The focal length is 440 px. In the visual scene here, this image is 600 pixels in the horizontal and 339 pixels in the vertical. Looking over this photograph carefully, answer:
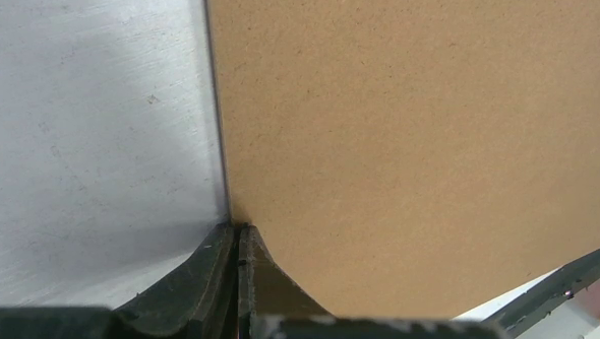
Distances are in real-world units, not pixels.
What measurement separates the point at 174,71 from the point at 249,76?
20mm

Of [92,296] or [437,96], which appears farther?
[437,96]

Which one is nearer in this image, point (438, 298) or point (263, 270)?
point (263, 270)

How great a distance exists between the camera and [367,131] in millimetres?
151

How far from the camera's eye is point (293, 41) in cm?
11.6

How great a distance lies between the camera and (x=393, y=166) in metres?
0.170

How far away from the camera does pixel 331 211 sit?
0.547ft

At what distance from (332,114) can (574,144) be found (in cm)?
16.3

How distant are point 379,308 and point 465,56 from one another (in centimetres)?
14.1

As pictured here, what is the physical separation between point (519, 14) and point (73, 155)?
0.484 ft

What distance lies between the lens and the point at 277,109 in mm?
126

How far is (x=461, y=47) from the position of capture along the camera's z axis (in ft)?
0.497

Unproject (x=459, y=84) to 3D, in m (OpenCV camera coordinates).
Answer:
(0.055, -0.030, 0.162)

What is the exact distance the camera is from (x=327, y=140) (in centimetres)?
14.4

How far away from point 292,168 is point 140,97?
0.056m

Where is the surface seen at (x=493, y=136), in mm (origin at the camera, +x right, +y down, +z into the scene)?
(80, -14, 193)

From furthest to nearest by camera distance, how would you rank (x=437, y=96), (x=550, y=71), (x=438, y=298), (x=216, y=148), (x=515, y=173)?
(x=438, y=298), (x=515, y=173), (x=550, y=71), (x=437, y=96), (x=216, y=148)

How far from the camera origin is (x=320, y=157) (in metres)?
0.147

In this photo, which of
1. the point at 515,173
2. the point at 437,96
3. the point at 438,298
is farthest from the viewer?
the point at 438,298

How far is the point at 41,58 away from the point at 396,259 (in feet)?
0.574

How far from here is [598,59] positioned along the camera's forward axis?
0.200m

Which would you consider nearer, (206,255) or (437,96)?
(206,255)

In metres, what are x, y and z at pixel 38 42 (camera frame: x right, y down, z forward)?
(-0.052, -0.026, 0.083)
